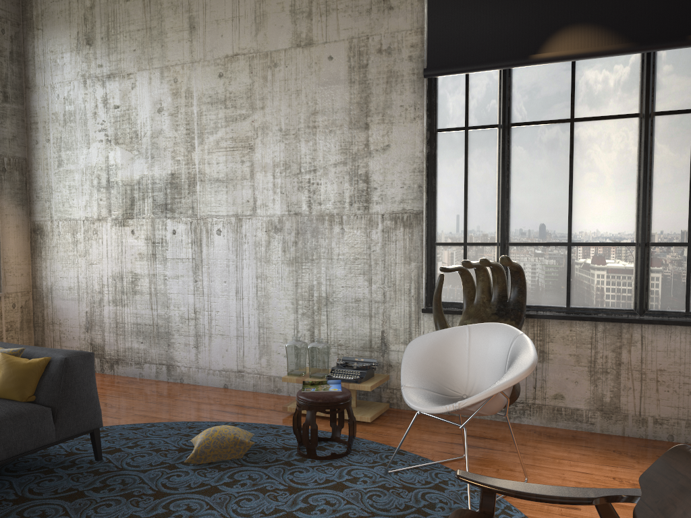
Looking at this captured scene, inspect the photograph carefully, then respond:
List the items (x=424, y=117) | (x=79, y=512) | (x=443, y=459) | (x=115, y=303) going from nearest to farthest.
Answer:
(x=79, y=512)
(x=443, y=459)
(x=424, y=117)
(x=115, y=303)

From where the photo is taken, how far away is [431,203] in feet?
18.1

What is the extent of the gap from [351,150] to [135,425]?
318 cm

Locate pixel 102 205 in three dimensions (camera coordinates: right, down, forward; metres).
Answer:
(-2.87, -0.86, 7.07)

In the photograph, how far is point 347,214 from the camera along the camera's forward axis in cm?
579

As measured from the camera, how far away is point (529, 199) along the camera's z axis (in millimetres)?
5195

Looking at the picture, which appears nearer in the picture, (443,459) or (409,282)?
(443,459)

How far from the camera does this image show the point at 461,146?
5404 mm

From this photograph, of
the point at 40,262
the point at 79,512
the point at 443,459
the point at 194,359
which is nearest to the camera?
the point at 79,512

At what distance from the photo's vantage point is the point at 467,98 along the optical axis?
535 cm

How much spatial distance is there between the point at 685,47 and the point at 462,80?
5.70 ft

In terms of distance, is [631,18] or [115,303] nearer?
[631,18]

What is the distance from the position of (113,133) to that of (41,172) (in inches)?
49.6

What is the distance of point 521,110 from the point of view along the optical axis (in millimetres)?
5175

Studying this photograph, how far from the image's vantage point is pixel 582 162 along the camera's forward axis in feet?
16.4

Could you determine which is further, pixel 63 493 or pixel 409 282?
pixel 409 282

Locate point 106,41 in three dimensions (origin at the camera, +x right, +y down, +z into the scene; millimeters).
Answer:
(-2747, -2729, 6888)

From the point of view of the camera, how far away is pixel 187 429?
16.6 feet

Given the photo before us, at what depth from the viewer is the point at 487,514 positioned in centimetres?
265

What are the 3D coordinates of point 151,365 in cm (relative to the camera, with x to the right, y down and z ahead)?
(-224, 101, 691)

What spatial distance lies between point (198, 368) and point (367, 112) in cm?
331

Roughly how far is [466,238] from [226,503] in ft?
10.1

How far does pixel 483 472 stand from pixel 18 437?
3.05 meters
